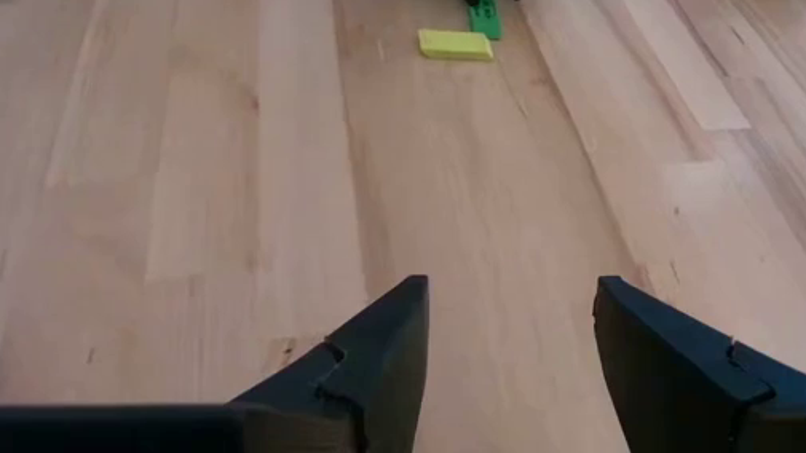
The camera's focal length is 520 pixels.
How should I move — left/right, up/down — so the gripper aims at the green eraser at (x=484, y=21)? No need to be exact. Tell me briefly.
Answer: Slide 0 cm left and 5 cm up.
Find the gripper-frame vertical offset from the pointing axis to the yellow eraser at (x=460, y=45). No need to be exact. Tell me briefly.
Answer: Move 4 cm up.
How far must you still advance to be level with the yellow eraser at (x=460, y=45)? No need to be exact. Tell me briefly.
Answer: Roughly 26 cm ahead of the tips.
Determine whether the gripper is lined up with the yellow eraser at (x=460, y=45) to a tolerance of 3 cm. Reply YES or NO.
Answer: NO
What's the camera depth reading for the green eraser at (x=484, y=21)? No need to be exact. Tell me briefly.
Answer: Its depth is about 36 cm.
